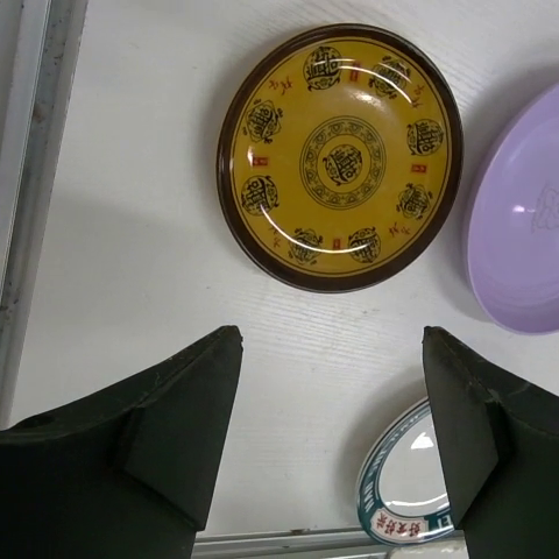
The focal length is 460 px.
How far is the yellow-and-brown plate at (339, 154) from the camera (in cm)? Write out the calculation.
Real span: about 14.7 cm
Opposite edges: (340, 25), (340, 290)
Span in the image = 290 - 25 = 265 px
Depth = focal length * real span / span in the image = 460 * 14.7 / 265 = 25.5 cm
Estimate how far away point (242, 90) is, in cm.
22.2
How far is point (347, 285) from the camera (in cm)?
29.1
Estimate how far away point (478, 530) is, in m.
0.090
